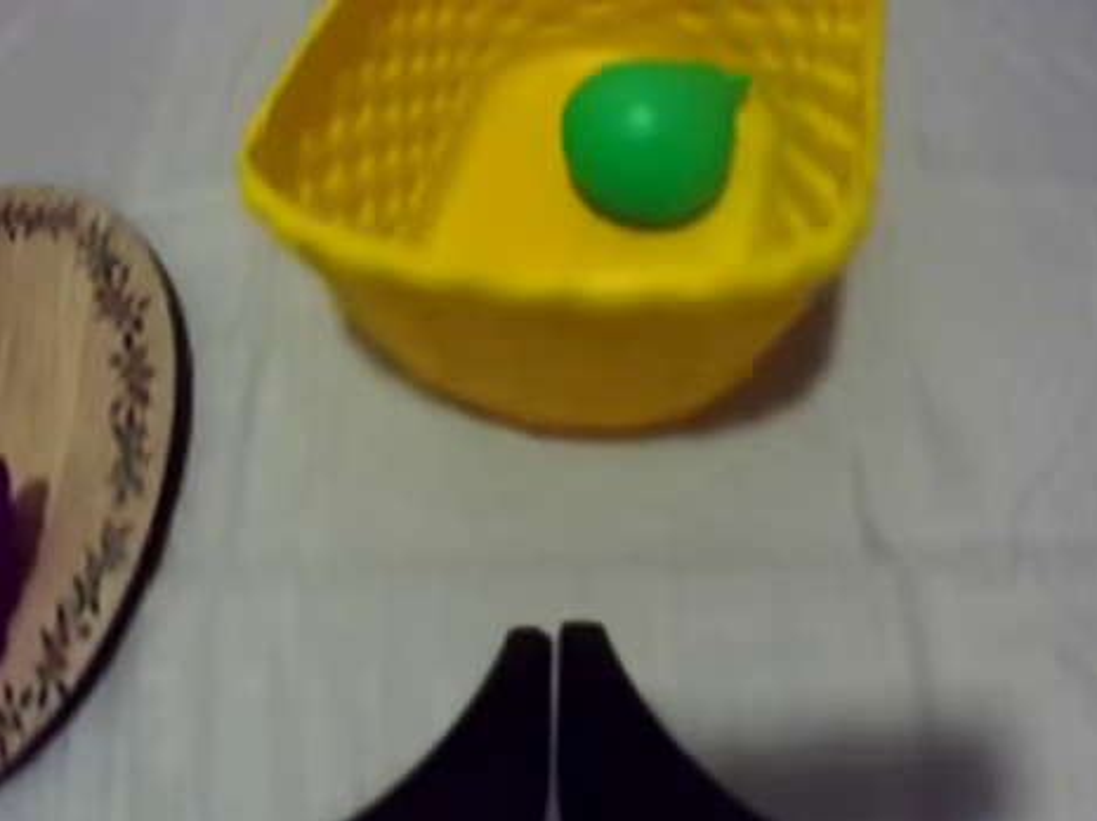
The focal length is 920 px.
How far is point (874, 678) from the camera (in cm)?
27.8
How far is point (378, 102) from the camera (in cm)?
31.5
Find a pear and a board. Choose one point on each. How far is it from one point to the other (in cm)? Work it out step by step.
Pear: at (649, 112), depth ≈ 32.0 cm
Board: at (31, 373), depth ≈ 34.2 cm
Difference across the image ≈ 27.8 cm
Depth difference = 34.2 − 32.0 = 2.2 cm
Total distance = √(difference across the image² + depth difference²) = √(27.8² + 2.2²) = 27.9 cm
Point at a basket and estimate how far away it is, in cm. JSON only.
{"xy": [567, 319], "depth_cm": 22.9}
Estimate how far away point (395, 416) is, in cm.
32.7
